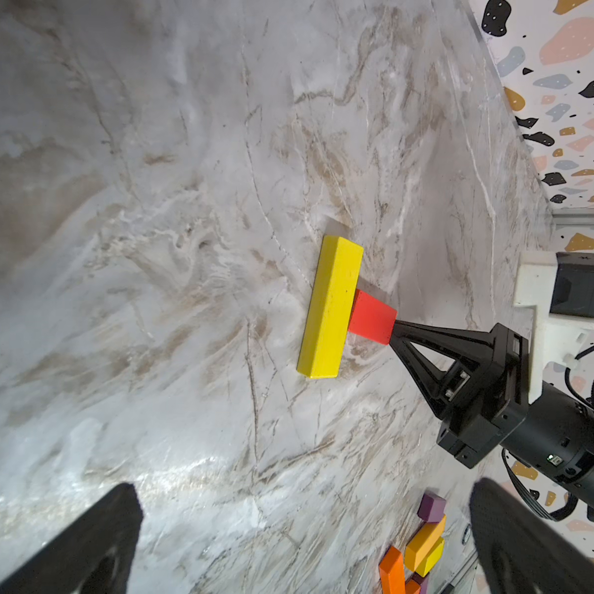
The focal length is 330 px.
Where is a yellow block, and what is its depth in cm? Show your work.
Location: (342, 254)
Edges: (316, 378), (344, 239)
Apparent span = √((344 − 316)² + (378 − 239)²) = 142 px
Real span ≈ 8.8 cm
Depth = focal length × real span / apparent span = 330 × 8.8 / 142 = 20.5 cm
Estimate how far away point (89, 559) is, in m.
0.074
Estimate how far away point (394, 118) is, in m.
0.256
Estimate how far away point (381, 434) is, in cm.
33.4
